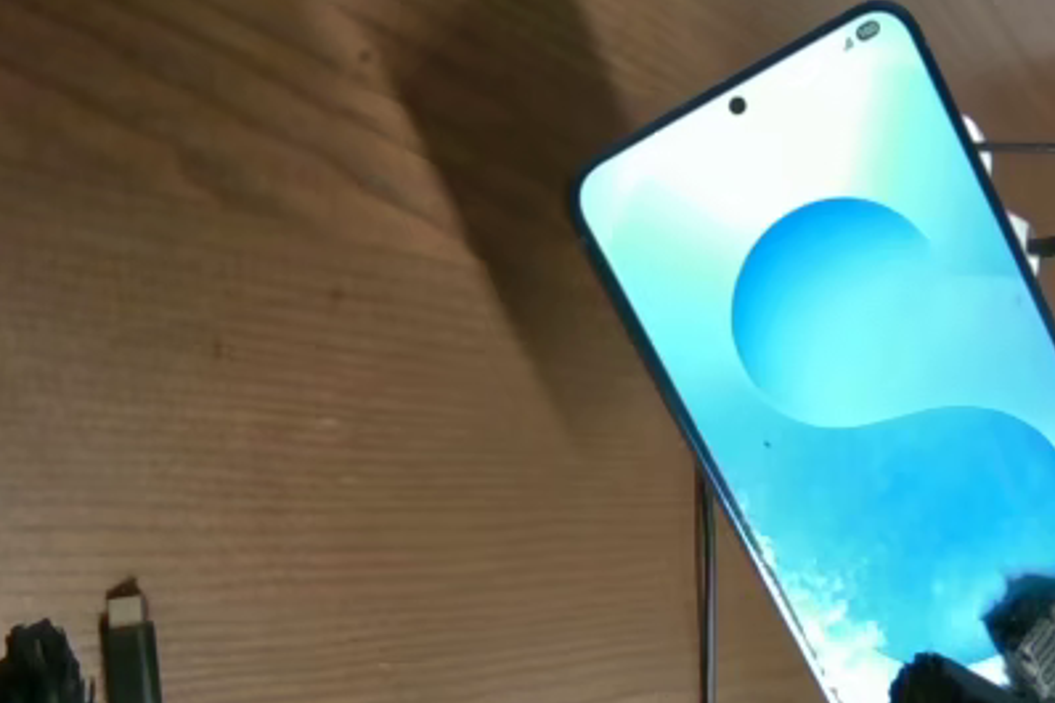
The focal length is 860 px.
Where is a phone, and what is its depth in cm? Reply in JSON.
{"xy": [812, 263], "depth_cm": 16.1}
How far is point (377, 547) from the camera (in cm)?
25.5
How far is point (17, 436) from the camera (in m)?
0.189
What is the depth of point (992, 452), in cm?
16.8
